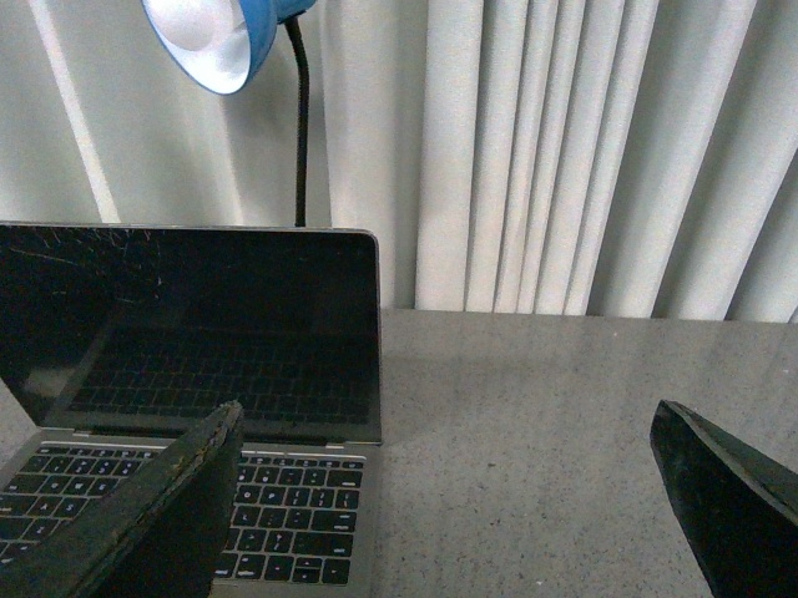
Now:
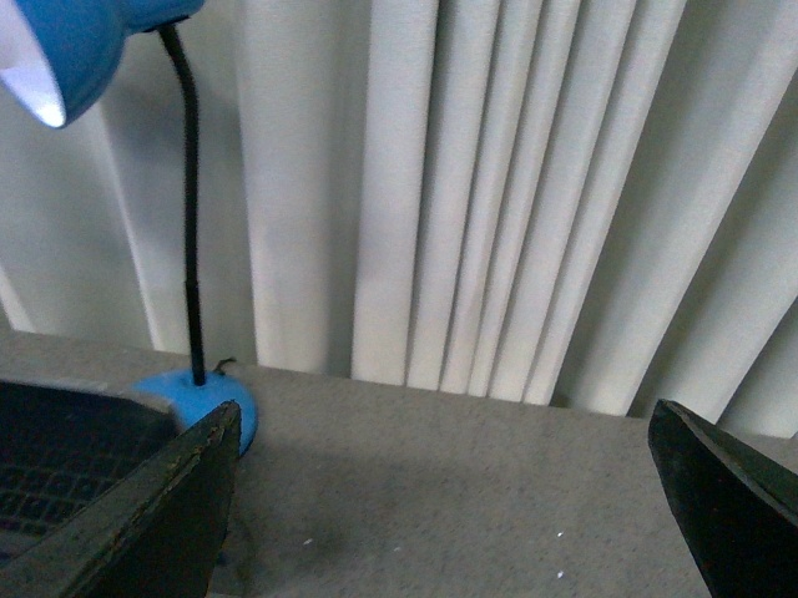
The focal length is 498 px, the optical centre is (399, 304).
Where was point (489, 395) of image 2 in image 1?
[536, 306]
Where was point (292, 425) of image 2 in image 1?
[381, 342]
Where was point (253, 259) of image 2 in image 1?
[337, 210]
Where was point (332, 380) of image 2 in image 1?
[405, 311]
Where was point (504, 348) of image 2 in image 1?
[546, 265]
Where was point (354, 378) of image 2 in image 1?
[421, 309]
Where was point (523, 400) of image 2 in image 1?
[564, 309]
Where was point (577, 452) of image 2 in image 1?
[616, 343]
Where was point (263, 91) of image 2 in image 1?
[351, 66]
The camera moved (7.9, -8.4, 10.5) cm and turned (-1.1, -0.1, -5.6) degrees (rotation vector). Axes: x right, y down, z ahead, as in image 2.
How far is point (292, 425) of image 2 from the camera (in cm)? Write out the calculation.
Match in image 1: (381, 342)
Lens distortion: small
With the camera's turn undone = (381, 342) rotated by (1.1, 0.1, 5.6) degrees = (379, 331)
Disparity in y = 331 - 425 = -94 px
Pixels from centre = 331 - 304 = 27 px
Depth = (focal length × move down - pixels from centre × move ahead) / disparity = (498 × (-8.4) - 27 × 10.5) / (-94) = (-4183.2 - 283.5) / (-94) = -4466.7 / (-94) = 47.5 cm
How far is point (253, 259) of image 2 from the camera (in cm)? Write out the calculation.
Match in image 1: (337, 210)
Lens distortion: small
With the camera's turn undone = (337, 210) rotated by (1.1, 0.1, 5.6) degrees = (348, 195)
Disparity in x = 348 - 253 = 95 px
Pixels from centre = 348 - 399 = -51 px
Depth = (focal length × move right - pixels from centre × move ahead) / disparity = (498 × 7.9 - (-51) × 10.5) / 95 = (3934.2 - (-535.5)) / 95 = 4469.7 / 95 = 47.0 cm
